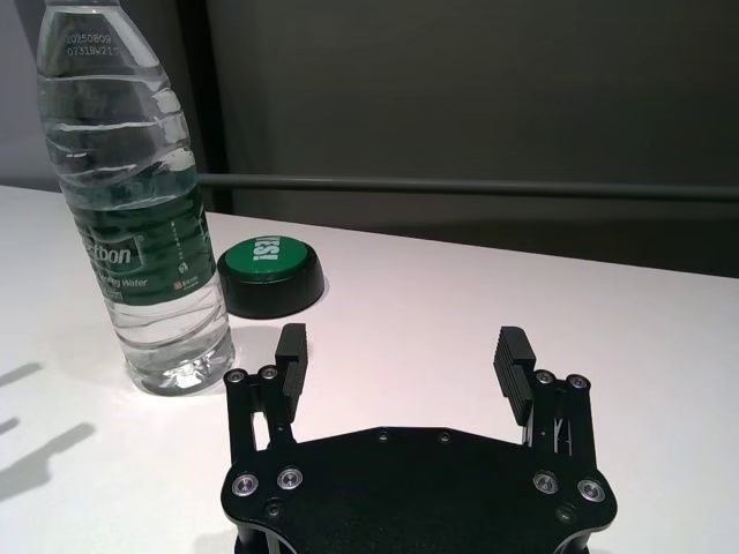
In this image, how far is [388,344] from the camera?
1.008 ft

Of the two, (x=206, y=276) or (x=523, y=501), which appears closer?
(x=523, y=501)

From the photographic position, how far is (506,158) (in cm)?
84.1

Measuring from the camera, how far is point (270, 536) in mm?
95

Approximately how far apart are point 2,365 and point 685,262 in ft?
3.487

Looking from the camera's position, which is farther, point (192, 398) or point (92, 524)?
point (192, 398)

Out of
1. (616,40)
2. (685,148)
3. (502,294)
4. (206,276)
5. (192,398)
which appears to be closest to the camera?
(206,276)

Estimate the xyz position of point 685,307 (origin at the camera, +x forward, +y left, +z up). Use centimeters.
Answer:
(34.2, -23.8, -2.0)

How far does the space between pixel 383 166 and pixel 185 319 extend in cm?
69.2

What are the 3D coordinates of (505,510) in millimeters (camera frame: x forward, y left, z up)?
(95, -28, -48)

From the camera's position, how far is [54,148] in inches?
7.59

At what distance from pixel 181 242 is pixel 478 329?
20.2cm

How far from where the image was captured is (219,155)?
3.059 feet

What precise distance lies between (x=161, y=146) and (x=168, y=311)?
0.278ft

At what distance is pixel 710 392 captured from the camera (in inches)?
10.50

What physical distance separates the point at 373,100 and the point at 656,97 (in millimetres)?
478

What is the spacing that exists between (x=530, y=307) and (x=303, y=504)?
0.927ft

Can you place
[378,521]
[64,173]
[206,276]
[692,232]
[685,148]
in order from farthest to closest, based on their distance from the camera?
[692,232]
[685,148]
[206,276]
[64,173]
[378,521]

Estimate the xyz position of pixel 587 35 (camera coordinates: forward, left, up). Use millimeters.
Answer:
(722, -345, 396)

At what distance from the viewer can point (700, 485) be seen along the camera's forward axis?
21.4cm

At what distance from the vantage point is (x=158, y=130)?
199 mm

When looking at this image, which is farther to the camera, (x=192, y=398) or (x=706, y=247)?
(x=706, y=247)

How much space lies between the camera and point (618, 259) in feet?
3.018
